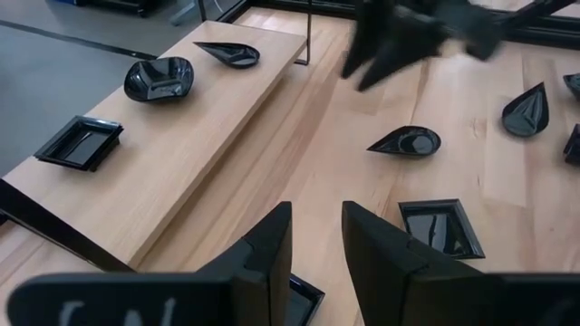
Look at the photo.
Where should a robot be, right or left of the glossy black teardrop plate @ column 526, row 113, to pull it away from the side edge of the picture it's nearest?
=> Left
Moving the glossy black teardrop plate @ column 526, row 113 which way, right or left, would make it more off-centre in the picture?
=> Right
